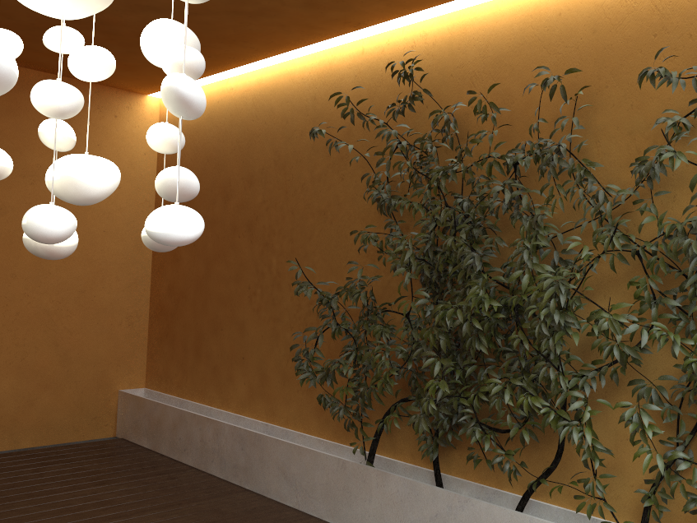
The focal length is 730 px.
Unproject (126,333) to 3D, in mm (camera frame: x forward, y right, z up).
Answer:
(6379, -1935, -626)

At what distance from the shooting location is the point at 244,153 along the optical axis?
5.57m

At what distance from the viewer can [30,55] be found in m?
5.40

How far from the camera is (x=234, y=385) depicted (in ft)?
18.1

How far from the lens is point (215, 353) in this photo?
5.73 meters

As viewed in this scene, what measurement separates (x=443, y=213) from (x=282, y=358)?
6.34 feet

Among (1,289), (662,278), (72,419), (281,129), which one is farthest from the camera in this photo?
(72,419)

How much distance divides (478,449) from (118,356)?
143 inches

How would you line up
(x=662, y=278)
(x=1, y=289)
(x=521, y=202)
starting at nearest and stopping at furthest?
(x=662, y=278) → (x=521, y=202) → (x=1, y=289)

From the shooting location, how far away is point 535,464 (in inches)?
143

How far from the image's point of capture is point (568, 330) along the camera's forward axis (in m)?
3.03

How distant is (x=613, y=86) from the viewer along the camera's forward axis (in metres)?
3.41

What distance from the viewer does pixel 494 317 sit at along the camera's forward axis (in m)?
3.30

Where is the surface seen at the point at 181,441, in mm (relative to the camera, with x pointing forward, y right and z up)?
(5560, -1266, -1363)

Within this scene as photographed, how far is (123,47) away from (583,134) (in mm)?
3259

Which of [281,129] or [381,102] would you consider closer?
[381,102]

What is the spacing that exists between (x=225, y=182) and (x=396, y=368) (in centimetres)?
267

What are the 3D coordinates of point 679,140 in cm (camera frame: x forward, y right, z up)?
(318, 145, 53)

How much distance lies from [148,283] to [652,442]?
4.59 meters

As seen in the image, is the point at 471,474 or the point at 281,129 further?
the point at 281,129

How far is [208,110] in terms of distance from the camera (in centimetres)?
597

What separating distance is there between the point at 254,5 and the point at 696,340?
9.61ft

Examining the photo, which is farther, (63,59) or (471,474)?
(63,59)
